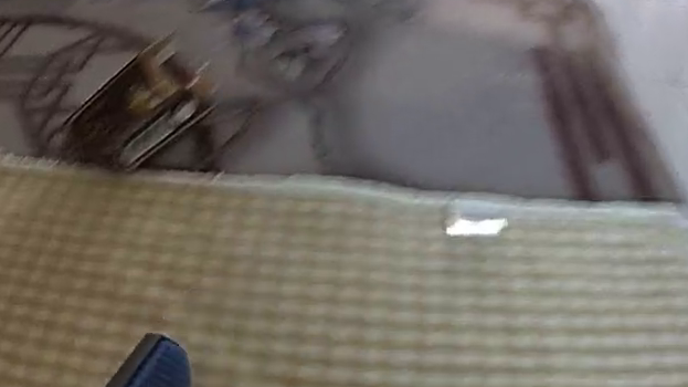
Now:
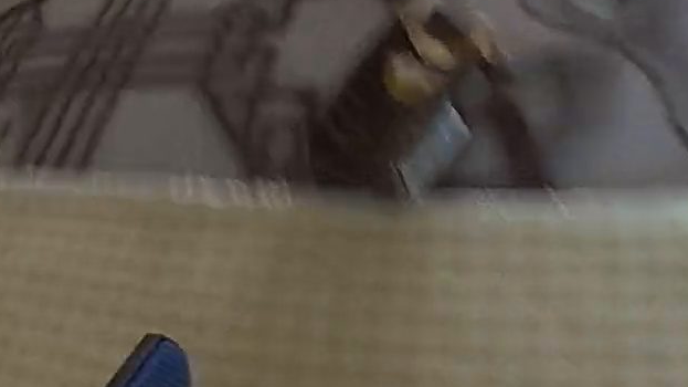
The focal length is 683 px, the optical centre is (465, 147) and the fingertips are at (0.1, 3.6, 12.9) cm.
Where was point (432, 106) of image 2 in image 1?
[153, 116]
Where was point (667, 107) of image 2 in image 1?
[316, 132]
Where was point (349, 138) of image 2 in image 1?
[95, 130]
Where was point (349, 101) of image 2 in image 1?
[98, 108]
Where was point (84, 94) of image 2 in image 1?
out of view
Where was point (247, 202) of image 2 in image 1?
[29, 168]
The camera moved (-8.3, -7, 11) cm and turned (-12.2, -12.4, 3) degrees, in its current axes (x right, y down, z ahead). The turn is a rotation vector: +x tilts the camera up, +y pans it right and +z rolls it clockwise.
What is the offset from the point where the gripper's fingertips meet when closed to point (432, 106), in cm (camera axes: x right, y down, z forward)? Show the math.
Same point in image 1: (153, 116)
Lens distortion: too large to triangulate
Estimated depth ≈ 25.3 cm
Right of the camera = (x − centre x) × depth / focal length = (432 − 465) × 25.3 / 683 = -1.2 cm
Down from the camera = (y − centre y) × depth / focal length = (106 − 147) × 25.3 / 683 = -1.5 cm
From the fingertips = (right, down, depth) − fingertips = (-1.2, -1.5, 25.3) − (0.1, 3.6, 12.9) = (-1.3, -5.1, 12.4) cm
Between the fingers? no
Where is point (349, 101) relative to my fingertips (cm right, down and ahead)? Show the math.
Same point in image 1: (98, 108)
Lens distortion: significant, but it mostly cancels in the depth
Corrected for the turn = (98, 108) rotated by (12.2, 12.4, -3) degrees = (258, -18)
Parallax in y = -18 − 101 = -119 px
Pixels from centre = -18 − 147 = -165 px
Depth = (focal length × move down − pixels from centre × move ahead) / parallax = (683 × (-7) − (-165) × 11) / (-119) = (-4781 − (-1815)) / (-119) = -2966 / (-119) = 24.9 cm
Right of the camera = (x − centre x) × depth / focal length = (349 − 465) × 24.9 / 683 = -4.2 cm
Down from the camera = (y − centre y) × depth / focal length = (101 − 147) × 24.9 / 683 = -1.7 cm
From the fingertips = (right, down, depth) − fingertips = (-4.2, -1.7, 24.9) − (0.1, 3.6, 12.9) = (-4.3, -5.3, 12.0) cm
Between the fingers? no
